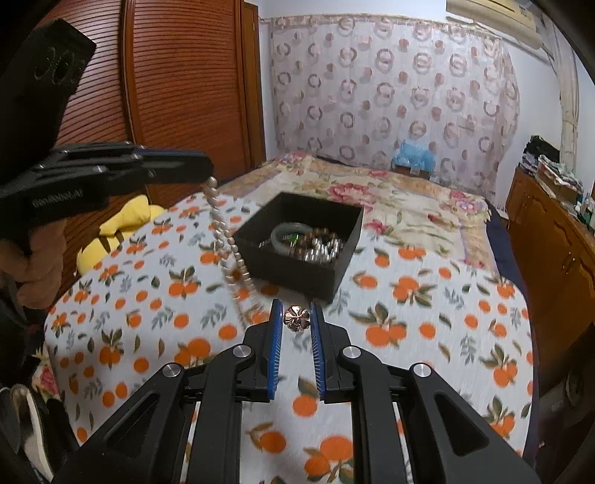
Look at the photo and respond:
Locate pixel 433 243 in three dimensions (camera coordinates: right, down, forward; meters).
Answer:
(0.518, -0.029, 0.759)

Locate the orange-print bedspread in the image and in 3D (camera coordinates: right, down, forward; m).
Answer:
[409,298], at (0.134, 0.055, 0.244)

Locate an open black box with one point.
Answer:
[297, 256]

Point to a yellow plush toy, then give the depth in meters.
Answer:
(122, 227), 0.581 meters

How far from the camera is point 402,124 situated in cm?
159.2

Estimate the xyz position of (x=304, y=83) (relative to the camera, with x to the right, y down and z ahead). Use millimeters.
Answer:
(73, -1565, 1722)

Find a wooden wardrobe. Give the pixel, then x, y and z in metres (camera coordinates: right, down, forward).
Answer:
(186,92), at (-0.513, -0.740, 0.792)

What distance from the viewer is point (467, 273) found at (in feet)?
0.854

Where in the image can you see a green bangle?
(282, 233)

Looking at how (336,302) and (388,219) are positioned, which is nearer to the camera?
(336,302)

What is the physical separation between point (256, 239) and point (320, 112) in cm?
201.8

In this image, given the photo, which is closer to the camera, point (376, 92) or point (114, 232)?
point (114, 232)

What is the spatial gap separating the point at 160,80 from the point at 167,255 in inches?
34.69

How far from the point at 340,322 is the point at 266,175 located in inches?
43.95

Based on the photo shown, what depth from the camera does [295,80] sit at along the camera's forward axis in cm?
173.1

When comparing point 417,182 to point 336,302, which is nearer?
point 336,302

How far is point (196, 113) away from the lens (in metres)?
0.901

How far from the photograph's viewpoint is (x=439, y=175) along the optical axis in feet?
5.399

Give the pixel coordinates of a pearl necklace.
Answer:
(223, 242)

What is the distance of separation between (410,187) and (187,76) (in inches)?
51.02

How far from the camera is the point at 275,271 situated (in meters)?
0.255

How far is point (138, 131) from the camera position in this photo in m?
0.670

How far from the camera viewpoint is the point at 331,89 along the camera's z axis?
1.662m
